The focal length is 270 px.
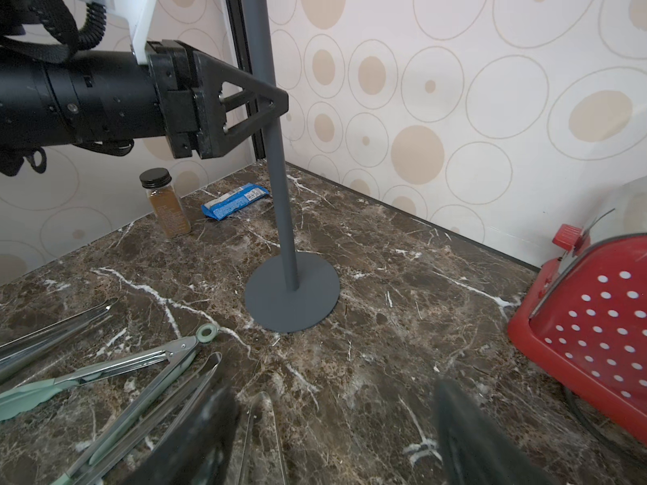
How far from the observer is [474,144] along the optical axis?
17.15 inches

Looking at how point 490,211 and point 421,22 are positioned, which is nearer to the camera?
point 421,22

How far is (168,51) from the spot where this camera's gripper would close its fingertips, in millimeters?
217

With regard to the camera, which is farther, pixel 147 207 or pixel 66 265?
pixel 147 207

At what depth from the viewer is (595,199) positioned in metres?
0.368

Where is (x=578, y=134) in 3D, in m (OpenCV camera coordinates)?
(0.342, -0.134, 0.348)

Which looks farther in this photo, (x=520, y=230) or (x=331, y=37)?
(x=331, y=37)

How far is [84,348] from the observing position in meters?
0.350

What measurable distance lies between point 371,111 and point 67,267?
0.578 meters

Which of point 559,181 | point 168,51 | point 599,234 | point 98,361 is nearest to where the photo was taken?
point 168,51

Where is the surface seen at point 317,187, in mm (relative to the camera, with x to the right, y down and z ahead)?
(-11, -117, 616)

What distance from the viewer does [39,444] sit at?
0.914 ft

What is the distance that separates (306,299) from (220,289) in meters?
0.130

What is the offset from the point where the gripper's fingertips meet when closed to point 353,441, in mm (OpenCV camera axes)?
(26, 134, 173)

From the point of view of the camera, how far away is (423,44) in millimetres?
413

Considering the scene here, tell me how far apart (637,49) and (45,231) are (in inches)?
34.82

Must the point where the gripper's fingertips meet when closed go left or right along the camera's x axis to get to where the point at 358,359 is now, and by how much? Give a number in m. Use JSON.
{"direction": "right", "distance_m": 0.039}

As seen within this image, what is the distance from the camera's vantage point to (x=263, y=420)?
28.5 centimetres

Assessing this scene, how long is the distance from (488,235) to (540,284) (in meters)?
0.148

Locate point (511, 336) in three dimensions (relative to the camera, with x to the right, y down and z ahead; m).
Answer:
(0.233, 0.108, 0.325)

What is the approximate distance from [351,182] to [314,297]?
32.8cm

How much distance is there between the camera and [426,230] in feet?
1.638

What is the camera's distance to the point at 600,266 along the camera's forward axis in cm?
22.8

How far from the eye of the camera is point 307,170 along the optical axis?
0.713 meters

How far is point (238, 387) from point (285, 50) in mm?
600

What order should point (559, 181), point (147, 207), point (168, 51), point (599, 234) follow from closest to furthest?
point (168, 51) → point (599, 234) → point (559, 181) → point (147, 207)

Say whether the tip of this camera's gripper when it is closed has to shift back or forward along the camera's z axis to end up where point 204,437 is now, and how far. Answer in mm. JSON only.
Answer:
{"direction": "back", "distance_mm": 21}
